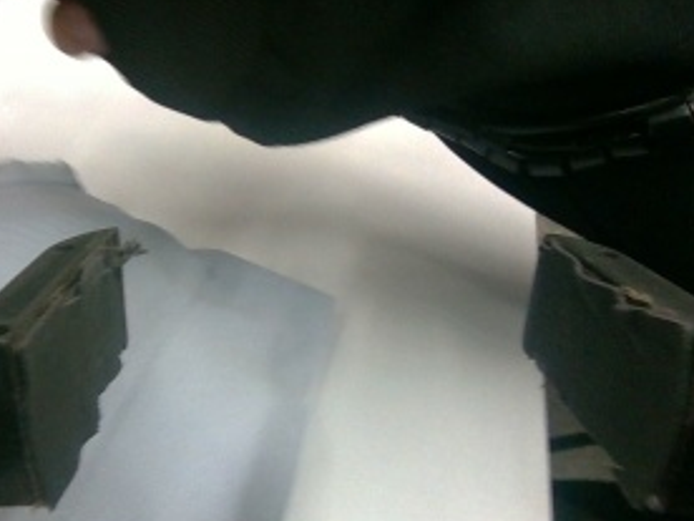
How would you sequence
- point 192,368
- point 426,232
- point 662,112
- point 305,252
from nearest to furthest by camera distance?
point 662,112
point 192,368
point 305,252
point 426,232

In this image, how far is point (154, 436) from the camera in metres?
0.188

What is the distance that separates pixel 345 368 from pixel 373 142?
0.600 feet

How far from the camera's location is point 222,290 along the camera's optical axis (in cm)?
25.4

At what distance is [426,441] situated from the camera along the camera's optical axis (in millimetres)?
233

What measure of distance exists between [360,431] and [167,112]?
0.769 feet

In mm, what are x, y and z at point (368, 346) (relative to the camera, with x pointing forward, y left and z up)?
(257, -9, -39)

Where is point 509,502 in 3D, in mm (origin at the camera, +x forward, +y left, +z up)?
(225, -62, -94)

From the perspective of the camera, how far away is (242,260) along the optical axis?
0.891 feet

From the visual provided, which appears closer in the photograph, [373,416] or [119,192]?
[373,416]

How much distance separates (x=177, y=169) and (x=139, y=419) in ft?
0.525

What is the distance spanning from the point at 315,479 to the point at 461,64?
0.154 meters

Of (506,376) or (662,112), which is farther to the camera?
(506,376)

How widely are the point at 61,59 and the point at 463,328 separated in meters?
0.315

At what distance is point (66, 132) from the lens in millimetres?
303

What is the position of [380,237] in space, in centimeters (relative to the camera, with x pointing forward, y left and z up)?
(31.0, -1.8, 1.3)

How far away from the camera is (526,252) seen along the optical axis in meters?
0.334

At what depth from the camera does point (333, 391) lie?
0.235 m

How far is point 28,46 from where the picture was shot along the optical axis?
0.353m

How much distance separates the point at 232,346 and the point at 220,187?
11.2 cm

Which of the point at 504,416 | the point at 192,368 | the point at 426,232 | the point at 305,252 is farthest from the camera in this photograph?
the point at 426,232

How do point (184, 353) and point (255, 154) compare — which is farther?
point (255, 154)

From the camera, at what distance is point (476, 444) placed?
0.238 m
